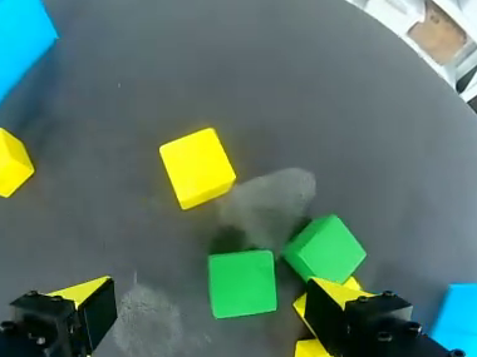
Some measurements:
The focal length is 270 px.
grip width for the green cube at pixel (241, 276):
2.8 centimeters.
